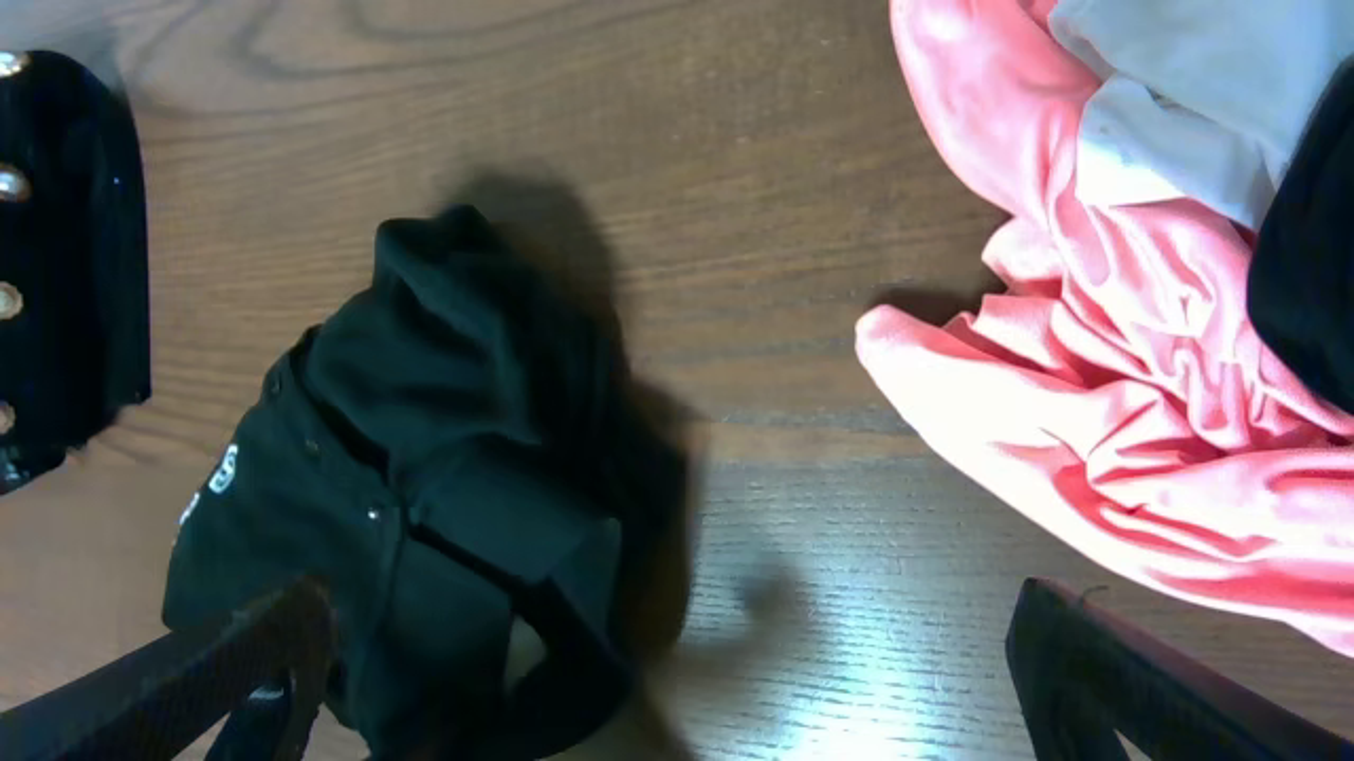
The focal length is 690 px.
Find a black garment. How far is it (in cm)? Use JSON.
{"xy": [449, 476], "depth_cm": 26.7}
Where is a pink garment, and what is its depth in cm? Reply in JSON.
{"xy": [1107, 400], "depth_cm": 20.5}
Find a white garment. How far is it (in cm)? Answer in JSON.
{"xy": [1215, 66], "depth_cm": 17.9}
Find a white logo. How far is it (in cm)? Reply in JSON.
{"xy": [223, 476], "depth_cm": 31.9}
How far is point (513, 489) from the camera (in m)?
0.260
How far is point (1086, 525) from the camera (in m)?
0.217
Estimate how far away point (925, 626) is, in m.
0.255
